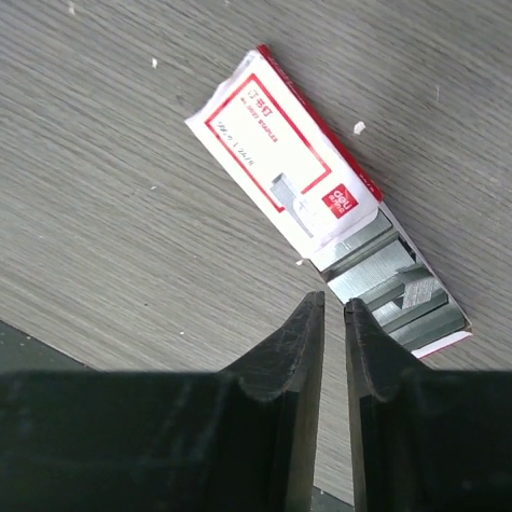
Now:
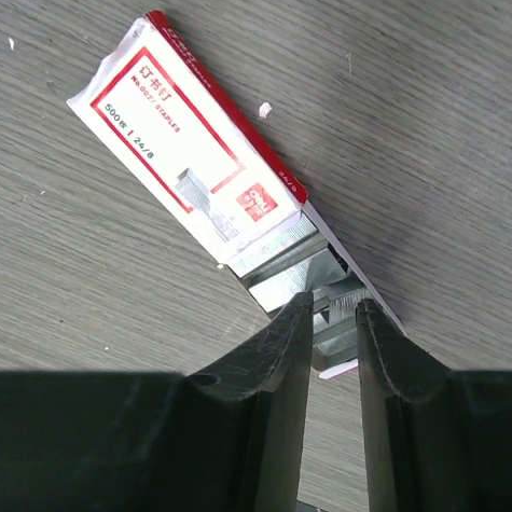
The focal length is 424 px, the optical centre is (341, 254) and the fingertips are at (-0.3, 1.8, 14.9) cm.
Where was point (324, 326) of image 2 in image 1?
[398, 315]
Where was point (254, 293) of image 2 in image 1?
[332, 286]
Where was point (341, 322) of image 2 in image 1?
[411, 311]
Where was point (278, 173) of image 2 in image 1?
[359, 175]
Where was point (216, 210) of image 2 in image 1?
[304, 209]
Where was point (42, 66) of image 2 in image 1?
[176, 82]
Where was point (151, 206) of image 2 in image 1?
[247, 205]
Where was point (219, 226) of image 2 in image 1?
[305, 223]
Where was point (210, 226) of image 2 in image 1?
[298, 224]
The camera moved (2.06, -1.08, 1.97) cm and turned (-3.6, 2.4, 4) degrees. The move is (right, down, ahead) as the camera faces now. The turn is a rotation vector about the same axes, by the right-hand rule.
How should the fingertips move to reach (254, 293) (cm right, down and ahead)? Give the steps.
Match in image 1: (332, 286)
Lens distortion: small
Corrected for the turn = (332, 286) rotated by (3.6, -2.4, -4) degrees = (316, 261)
Shift in x = 316 - 254 = 62 px
Pixels from centre = 316 - 341 = -25 px
Depth = (focal length * move right - pixels from centre * move ahead) / shift = (424 * 2.06 - (-25) * 1.97) / 62 = (873.44 - (-49.25)) / 62 = 922.69 / 62 = 14.9 cm
Right of the camera = (x - centre x) * depth / focal length = (254 - 341) * 14.9 / 424 = -3.1 cm
Down from the camera = (y - centre y) * depth / focal length = (293 - 254) * 14.9 / 424 = 1.4 cm
Offset = (right, down, depth) - fingertips = (-3.1, 1.4, 14.9) - (-0.3, 1.8, 14.9) = (-2.8, -0.4, 0.0) cm
Would closing now pinch that exact spot? maybe
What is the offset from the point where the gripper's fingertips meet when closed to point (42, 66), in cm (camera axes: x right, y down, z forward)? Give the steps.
Match in image 1: (176, 82)
Lens distortion: small
Corrected for the turn = (176, 82) rotated by (3.6, -2.4, -4) degrees = (137, 60)
Shift in x = 137 - 42 = 95 px
Pixels from centre = 137 - 341 = -204 px
Depth = (focal length * move right - pixels from centre * move ahead) / shift = (424 * 2.06 - (-204) * 1.97) / 95 = (873.44 - (-401.88)) / 95 = 1275.32 / 95 = 13.4 cm
Right of the camera ≈ -9.6 cm
Down from the camera ≈ -6.1 cm
Offset = (right, down, depth) - fingertips = (-9.6, -6.1, 13.4) - (-0.3, 1.8, 14.9) = (-9.3, -7.9, -1.5) cm
Would closing now pinch that exact spot? no
